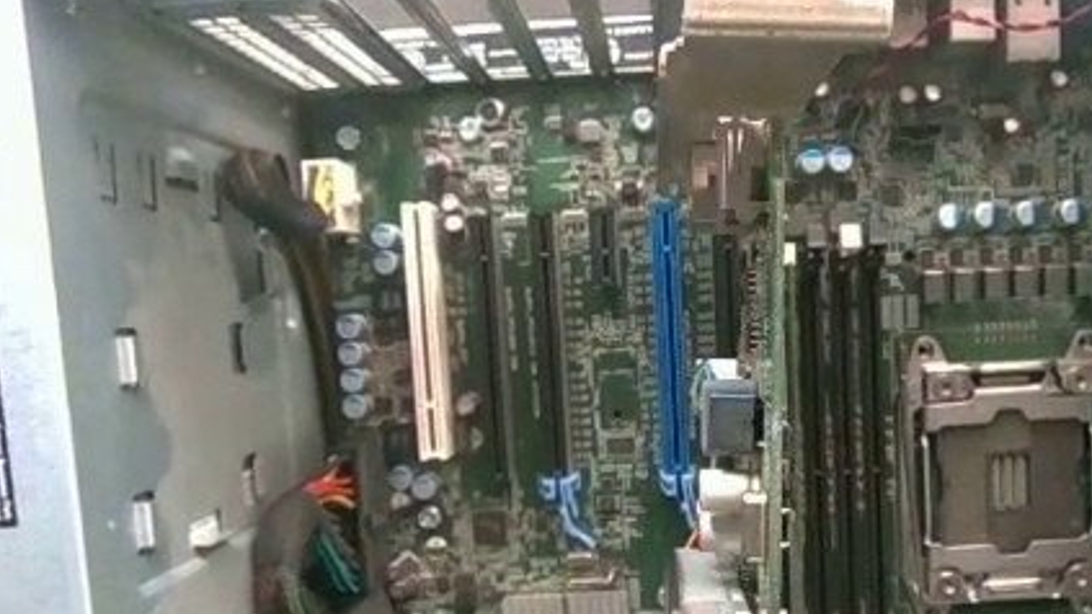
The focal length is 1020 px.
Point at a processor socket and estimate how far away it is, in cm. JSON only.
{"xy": [997, 499], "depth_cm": 35.4}
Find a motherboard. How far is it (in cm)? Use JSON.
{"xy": [1015, 246], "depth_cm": 34.7}
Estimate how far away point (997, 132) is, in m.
0.34
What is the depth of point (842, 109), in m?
0.34
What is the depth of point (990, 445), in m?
0.35
